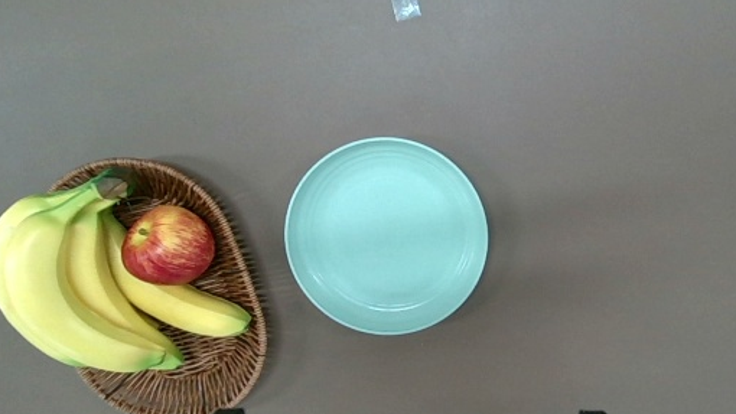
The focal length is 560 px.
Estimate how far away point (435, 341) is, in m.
0.59
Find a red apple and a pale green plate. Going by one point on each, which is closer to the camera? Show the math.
Red apple: at (166, 248), depth ≈ 49.1 cm
Pale green plate: at (384, 227), depth ≈ 56.4 cm
Depths: 49.1 < 56.4
Closer: red apple
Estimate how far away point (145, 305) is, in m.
0.53
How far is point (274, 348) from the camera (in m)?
0.59
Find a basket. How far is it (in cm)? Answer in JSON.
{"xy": [221, 370], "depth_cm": 58.7}
